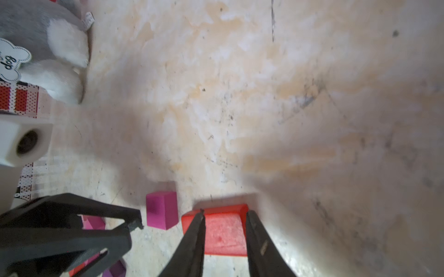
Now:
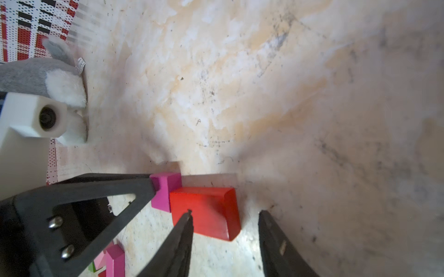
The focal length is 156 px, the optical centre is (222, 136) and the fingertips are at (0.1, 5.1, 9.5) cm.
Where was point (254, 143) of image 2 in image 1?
[260, 177]
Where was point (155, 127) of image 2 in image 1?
[164, 123]
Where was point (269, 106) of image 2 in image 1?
[281, 152]
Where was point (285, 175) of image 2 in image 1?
[280, 214]
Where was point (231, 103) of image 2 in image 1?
[247, 134]
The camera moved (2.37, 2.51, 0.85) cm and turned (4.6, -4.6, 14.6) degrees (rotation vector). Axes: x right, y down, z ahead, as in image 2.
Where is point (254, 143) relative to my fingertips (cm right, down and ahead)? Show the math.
In image 1: (260, 177)
Lens distortion: small
Corrected for the turn = (260, 177) rotated by (-4.6, 4.6, -14.6) degrees = (286, 179)
Disparity in y = 179 − 143 = 36 px
Pixels from centre = 179 − 136 = 43 px
Depth = (focal length × move down − pixels from centre × move ahead) ÷ disparity = (156 × 2.51 − 43 × 0.85) ÷ 36 = (391.56 − 36.55) ÷ 36 = 355.01 ÷ 36 = 9.9 cm
Right of the camera = (x − centre x) × depth ÷ focal length = (254 − 222) × 9.9 ÷ 156 = 2.0 cm
Down from the camera = (y − centre y) × depth ÷ focal length = (143 − 136) × 9.9 ÷ 156 = 0.4 cm
Offset = (right, down, depth) − fingertips = (2.0, 0.4, 9.9) − (0.1, 5.1, 9.5) = (1.9, -4.7, 0.4) cm
If I closed now, would that point be between the fingertips? no
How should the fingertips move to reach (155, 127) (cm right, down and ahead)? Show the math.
In image 1: (164, 123)
Lens distortion: small
Corrected for the turn = (164, 123) rotated by (-4.6, 4.6, -14.6) degrees = (178, 149)
Disparity in x = 178 − 155 = 23 px
Pixels from centre = 178 − 222 = -44 px
Depth = (focal length × move right − pixels from centre × move ahead) ÷ disparity = (156 × 2.37 − (-44) × 0.85) ÷ 23 = (369.72 − (-37.4)) ÷ 23 = 407.12 ÷ 23 = 17.7 cm
Right of the camera = (x − centre x) × depth ÷ focal length = (155 − 222) × 17.7 ÷ 156 = -7.6 cm
Down from the camera = (y − centre y) × depth ÷ focal length = (127 − 136) × 17.7 ÷ 156 = -1.0 cm
Offset = (right, down, depth) − fingertips = (-7.6, -1.0, 17.7) − (0.1, 5.1, 9.5) = (-7.7, -6.1, 8.2) cm
If I closed now, would that point be between the fingertips? no
